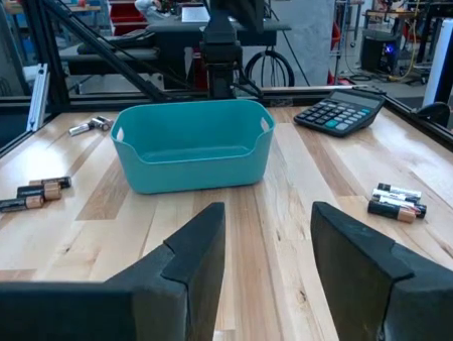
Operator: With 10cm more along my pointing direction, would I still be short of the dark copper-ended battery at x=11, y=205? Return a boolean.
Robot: true
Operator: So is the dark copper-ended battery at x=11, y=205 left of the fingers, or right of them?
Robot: left
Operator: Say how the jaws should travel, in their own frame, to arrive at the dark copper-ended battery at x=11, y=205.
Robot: left: 27.6cm; down: 12.6cm; forward: 24.7cm
